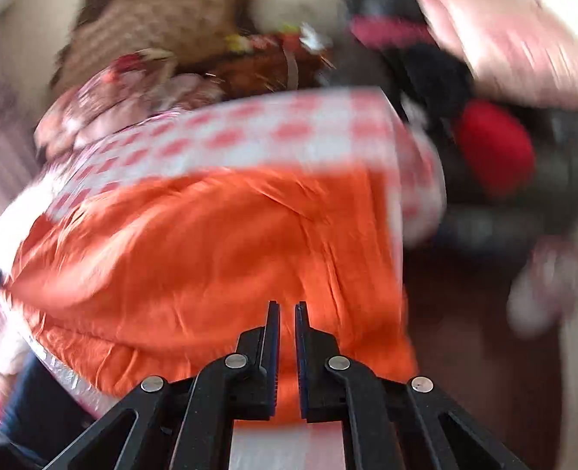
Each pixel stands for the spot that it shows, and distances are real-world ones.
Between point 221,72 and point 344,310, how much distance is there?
122.0 cm

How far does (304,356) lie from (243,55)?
4.676ft

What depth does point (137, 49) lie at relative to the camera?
4.277 ft

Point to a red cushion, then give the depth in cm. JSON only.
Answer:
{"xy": [494, 151], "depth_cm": 43.7}

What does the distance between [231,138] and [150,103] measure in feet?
3.795

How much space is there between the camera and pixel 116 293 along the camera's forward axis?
0.196 meters

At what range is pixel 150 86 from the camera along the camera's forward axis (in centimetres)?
117.0

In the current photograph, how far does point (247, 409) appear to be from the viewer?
0.063 metres

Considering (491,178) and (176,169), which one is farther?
(491,178)

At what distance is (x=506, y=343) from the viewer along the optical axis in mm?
584

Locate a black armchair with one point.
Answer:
[561,183]

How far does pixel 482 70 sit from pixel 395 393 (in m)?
0.762

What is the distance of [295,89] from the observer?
1039 mm

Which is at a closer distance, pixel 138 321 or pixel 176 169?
pixel 138 321

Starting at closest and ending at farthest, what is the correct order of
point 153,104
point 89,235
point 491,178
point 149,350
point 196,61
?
point 149,350 < point 89,235 < point 491,178 < point 153,104 < point 196,61

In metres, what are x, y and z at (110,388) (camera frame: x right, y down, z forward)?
(-0.146, 0.124, 0.155)

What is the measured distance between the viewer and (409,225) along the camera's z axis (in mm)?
588

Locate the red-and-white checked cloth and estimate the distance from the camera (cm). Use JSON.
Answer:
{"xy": [268, 131], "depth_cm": 38.2}

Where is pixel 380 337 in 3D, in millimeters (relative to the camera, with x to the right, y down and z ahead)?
(56, 62, 148)

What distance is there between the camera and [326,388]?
2.74 inches
